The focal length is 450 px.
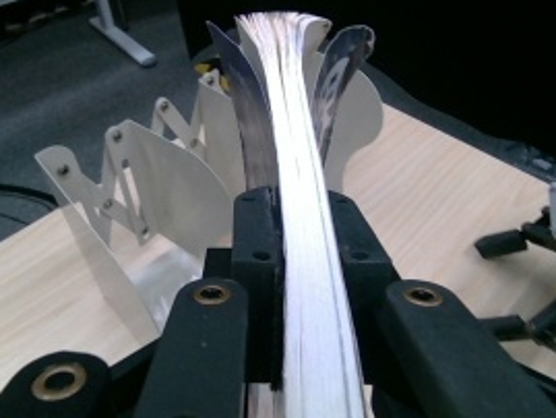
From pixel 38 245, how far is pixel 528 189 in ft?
1.74

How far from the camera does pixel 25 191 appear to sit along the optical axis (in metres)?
1.40

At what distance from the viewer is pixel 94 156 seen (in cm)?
151.8

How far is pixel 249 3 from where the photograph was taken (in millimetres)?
1675

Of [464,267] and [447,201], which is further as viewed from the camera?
[447,201]

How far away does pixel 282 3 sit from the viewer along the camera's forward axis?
1575mm

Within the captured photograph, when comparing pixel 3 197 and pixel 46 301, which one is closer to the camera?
pixel 46 301

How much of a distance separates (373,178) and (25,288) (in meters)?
0.38

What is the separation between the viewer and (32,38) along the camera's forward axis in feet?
6.82

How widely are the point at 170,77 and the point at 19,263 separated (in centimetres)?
155.3

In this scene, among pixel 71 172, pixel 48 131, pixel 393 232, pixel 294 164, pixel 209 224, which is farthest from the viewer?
pixel 48 131

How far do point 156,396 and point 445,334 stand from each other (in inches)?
1.62

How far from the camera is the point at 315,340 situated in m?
0.07

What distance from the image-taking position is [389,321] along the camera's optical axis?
73 mm

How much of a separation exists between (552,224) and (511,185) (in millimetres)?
195

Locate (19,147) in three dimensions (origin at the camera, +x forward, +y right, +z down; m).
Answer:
(1.545, -0.924, -0.218)

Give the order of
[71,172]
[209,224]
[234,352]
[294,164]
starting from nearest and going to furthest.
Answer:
[234,352] → [294,164] → [71,172] → [209,224]

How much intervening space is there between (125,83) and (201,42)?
0.36 meters

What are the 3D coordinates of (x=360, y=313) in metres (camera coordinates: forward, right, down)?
(0.084, 0.015, 0.019)

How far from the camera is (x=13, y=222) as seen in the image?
51.79 inches

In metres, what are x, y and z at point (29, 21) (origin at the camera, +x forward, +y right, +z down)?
(2.141, -1.234, -0.932)

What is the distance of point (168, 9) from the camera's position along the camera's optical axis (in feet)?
7.49

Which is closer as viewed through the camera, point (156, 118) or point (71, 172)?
point (71, 172)
